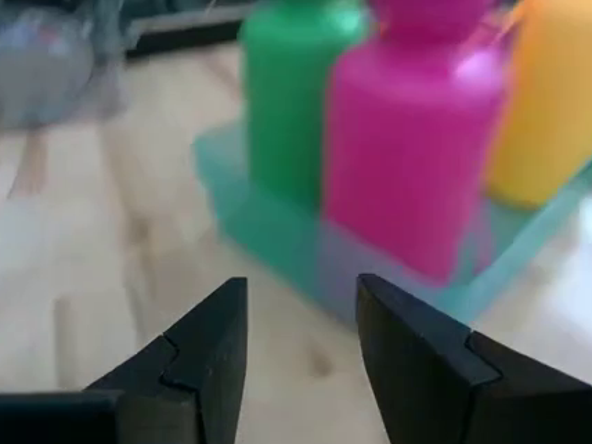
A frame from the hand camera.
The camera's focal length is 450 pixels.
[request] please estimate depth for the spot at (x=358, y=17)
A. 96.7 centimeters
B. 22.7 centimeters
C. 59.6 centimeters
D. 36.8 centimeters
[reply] B
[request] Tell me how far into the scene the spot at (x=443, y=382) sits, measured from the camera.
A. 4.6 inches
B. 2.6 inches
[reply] B
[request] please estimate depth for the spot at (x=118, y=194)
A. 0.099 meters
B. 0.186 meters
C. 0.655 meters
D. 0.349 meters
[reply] D
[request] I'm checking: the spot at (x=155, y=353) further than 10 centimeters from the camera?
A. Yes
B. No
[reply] B
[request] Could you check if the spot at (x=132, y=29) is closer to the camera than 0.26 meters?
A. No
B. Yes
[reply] A
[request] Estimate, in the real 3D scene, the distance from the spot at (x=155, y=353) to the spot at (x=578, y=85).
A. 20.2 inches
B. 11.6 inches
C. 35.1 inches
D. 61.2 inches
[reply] B
